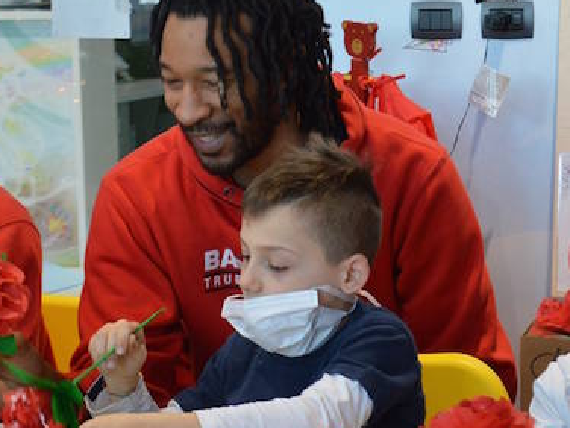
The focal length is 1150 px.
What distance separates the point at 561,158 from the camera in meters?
3.42

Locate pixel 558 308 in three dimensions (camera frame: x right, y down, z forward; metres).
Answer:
(0.26, 0.09, 1.10)

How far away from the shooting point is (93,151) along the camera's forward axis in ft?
13.6

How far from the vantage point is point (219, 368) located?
1716mm

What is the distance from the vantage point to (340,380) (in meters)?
1.46

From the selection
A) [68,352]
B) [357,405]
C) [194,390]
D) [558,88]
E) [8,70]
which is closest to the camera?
[357,405]

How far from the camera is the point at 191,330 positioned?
195 cm

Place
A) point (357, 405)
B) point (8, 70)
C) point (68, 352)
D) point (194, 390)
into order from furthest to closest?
point (8, 70) > point (68, 352) > point (194, 390) > point (357, 405)

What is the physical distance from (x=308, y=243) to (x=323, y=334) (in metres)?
0.13

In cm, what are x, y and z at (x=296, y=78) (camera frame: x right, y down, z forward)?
(2, -23, 194)

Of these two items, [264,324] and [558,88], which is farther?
[558,88]

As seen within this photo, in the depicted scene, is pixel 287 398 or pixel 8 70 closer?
pixel 287 398

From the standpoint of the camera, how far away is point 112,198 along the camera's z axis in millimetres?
1946

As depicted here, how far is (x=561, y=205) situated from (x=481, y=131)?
0.33 metres

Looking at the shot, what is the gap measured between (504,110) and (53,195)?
1.66 meters

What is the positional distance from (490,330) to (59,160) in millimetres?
2450

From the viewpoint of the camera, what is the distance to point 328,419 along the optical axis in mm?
1402

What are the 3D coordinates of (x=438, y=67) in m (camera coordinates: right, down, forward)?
(0.47, -0.45, 3.52)

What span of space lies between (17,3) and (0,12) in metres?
0.07

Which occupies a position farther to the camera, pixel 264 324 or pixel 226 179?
pixel 226 179

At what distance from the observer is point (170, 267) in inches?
75.5

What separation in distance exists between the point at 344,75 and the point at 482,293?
154 cm

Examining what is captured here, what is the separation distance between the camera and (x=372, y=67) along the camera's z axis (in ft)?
11.7
